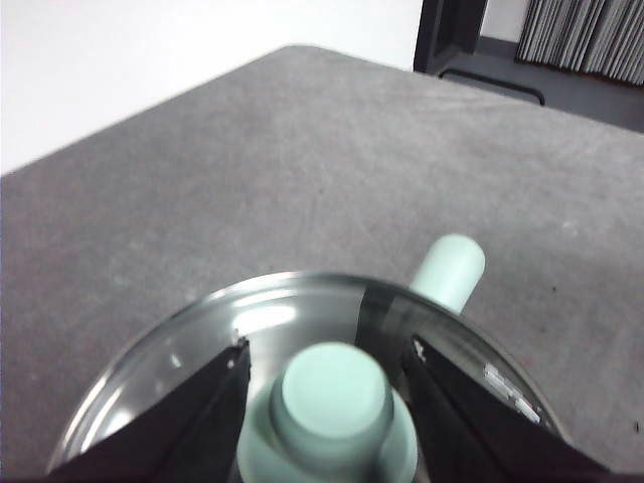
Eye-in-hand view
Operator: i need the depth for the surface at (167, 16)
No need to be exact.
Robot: About 23 inches.
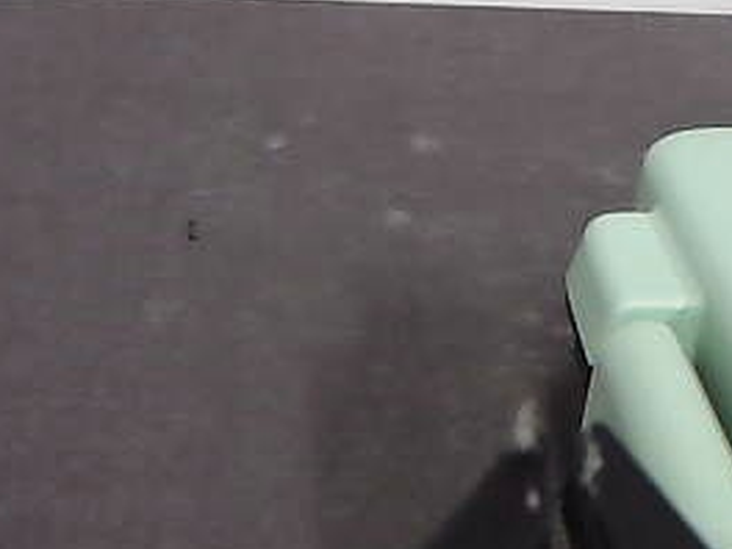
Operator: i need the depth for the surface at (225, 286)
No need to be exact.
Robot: About 17 inches.
